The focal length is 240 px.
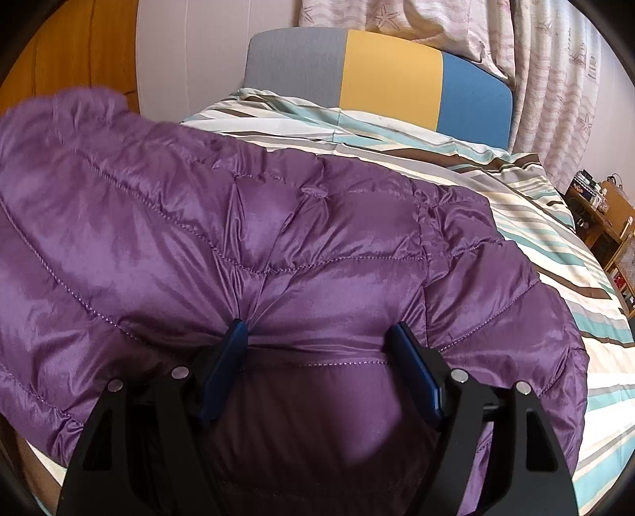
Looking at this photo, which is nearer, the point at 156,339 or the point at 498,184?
the point at 156,339

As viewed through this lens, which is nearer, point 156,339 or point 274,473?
point 274,473

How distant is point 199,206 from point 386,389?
4.88 inches

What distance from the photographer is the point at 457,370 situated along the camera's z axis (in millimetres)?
69

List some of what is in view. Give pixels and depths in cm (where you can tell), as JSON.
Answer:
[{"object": "striped bed", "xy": [536, 222]}, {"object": "purple quilted puffer jacket", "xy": [326, 222], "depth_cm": 13.4}]

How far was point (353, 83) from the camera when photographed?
70.5cm

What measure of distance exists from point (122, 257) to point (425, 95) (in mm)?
1014

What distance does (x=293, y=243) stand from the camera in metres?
0.126

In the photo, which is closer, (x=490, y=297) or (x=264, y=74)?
(x=490, y=297)

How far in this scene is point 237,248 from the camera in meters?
0.120

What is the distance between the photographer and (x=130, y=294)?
8.8 centimetres

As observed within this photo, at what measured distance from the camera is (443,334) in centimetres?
10.9

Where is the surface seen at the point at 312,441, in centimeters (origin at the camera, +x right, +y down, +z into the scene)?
(-0.2, 6.7, 7.7)

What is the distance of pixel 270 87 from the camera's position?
0.739 metres

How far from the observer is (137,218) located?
0.095m

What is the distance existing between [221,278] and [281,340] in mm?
42

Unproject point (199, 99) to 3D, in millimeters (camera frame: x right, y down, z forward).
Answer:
(-685, -972, 1056)

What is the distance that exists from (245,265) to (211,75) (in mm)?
1450
